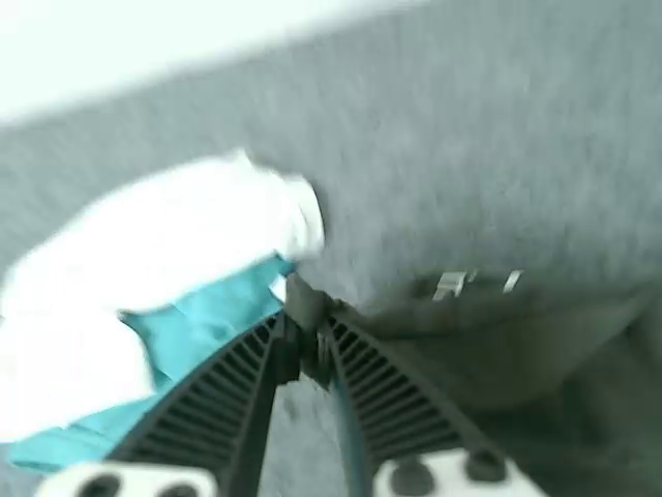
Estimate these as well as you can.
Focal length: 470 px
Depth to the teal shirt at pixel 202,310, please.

About 28.8 centimetres.

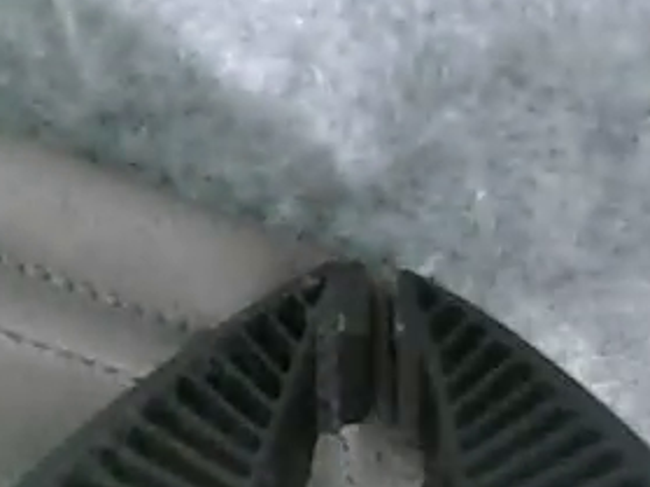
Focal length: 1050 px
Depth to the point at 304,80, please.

About 11.7 centimetres.

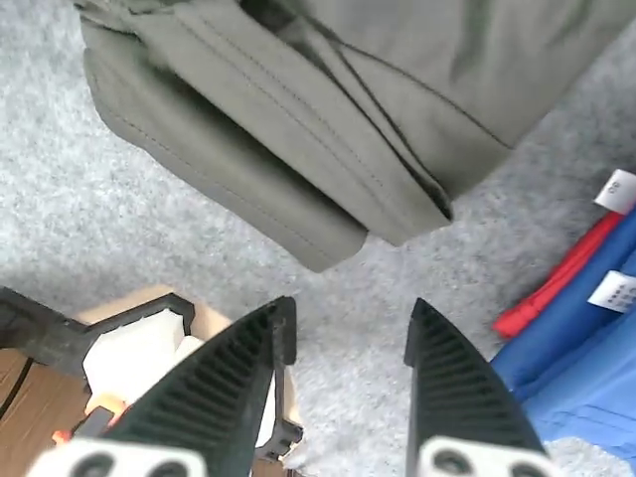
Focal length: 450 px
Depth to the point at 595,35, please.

About 15.1 centimetres.

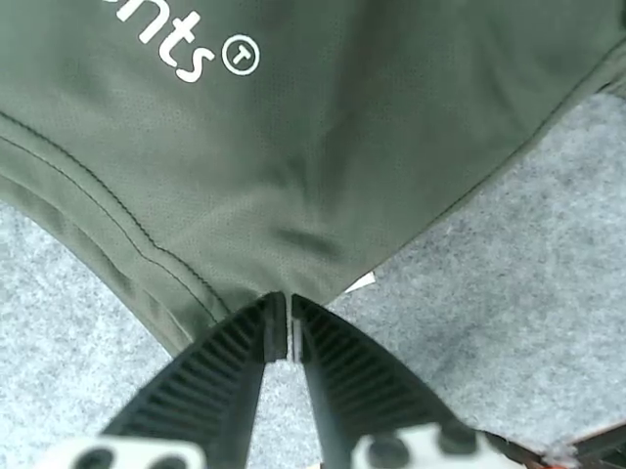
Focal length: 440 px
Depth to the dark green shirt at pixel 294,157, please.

About 16.1 centimetres.

